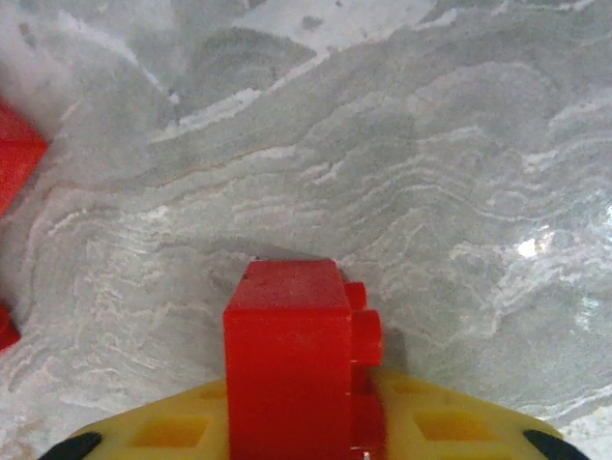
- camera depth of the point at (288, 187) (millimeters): 87
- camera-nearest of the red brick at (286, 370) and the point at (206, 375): red brick at (286, 370)
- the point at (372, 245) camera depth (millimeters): 88
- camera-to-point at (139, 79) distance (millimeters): 86
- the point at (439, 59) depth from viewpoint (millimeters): 81
